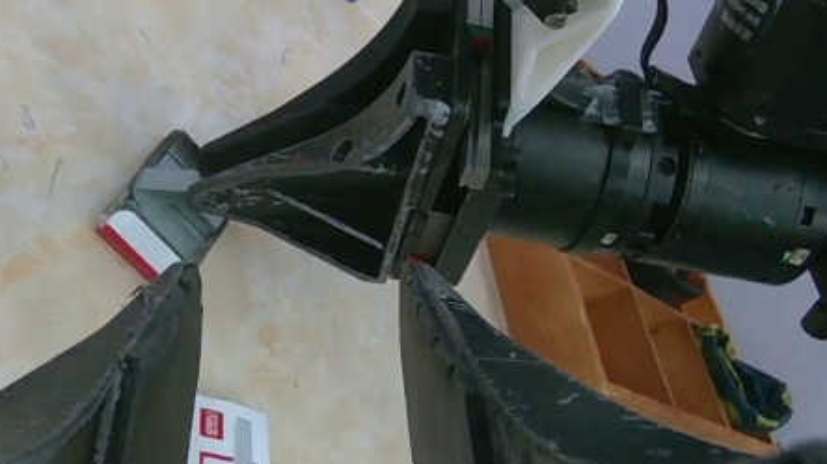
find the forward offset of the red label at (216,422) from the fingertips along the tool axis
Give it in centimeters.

4

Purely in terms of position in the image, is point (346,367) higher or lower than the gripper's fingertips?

lower

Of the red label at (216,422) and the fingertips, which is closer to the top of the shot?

the fingertips

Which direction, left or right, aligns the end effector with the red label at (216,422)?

left

